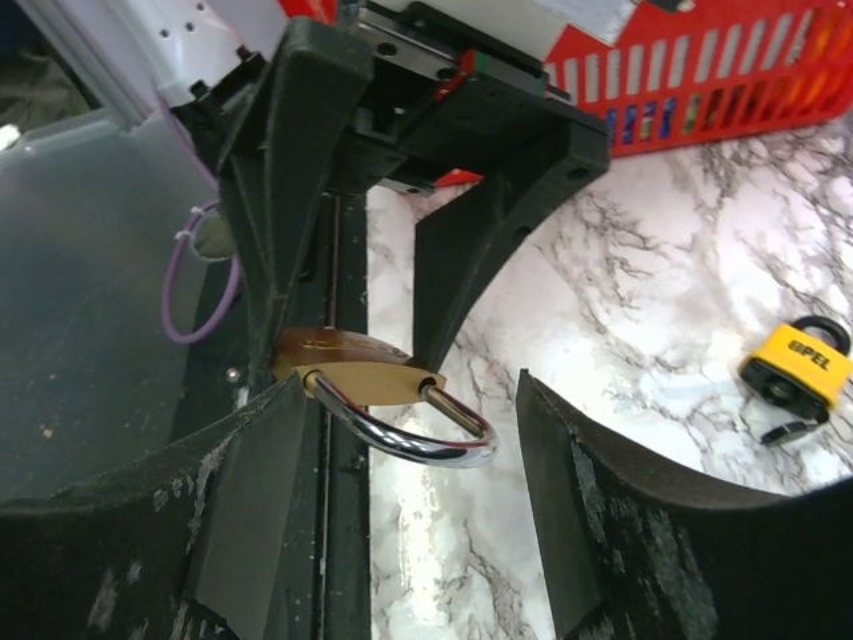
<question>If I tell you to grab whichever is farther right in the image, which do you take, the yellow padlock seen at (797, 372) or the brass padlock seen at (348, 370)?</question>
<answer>the yellow padlock</answer>
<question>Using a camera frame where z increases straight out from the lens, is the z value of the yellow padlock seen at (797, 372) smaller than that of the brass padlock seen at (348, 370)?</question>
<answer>no</answer>
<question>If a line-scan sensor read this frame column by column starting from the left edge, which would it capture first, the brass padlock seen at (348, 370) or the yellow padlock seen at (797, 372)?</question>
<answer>the brass padlock</answer>
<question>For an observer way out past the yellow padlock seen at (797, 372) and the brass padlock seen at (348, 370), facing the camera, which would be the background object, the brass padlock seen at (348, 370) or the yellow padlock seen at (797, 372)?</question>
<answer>the brass padlock</answer>
